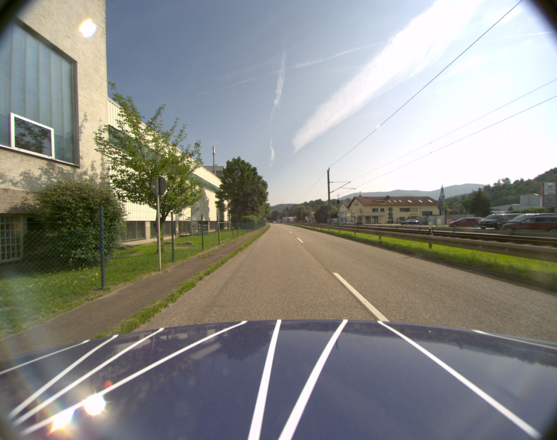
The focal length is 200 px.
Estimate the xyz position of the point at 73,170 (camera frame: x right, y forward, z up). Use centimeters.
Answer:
(-747, 709, 186)

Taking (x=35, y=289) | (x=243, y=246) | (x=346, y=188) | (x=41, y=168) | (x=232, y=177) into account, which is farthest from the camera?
(x=346, y=188)

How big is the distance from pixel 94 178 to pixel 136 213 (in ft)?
28.1

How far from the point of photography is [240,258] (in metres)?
9.16

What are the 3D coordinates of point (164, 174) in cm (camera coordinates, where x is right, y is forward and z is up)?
(-461, 782, 191)

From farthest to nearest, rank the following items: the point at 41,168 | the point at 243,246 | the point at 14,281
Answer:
the point at 243,246 → the point at 41,168 → the point at 14,281

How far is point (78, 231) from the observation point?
5.54 m

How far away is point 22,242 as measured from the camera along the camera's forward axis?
5851 millimetres

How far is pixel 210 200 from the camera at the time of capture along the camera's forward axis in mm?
32643

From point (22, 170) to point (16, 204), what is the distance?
1.02 meters

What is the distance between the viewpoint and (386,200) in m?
67.6

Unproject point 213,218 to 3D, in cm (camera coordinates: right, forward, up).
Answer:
(-1152, 3402, 59)

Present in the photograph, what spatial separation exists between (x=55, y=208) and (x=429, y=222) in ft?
205

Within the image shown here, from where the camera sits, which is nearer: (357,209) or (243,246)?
(243,246)

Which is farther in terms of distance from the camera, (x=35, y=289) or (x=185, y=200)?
(x=185, y=200)

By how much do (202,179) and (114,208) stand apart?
24.9 m

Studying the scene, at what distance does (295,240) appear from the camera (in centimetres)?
1614

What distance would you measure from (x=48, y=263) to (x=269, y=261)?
727 centimetres

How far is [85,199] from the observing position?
18.7ft

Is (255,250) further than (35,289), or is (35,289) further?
(255,250)

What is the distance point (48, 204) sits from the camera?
5.40 metres

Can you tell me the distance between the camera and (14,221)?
567 centimetres

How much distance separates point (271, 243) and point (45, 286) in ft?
35.3
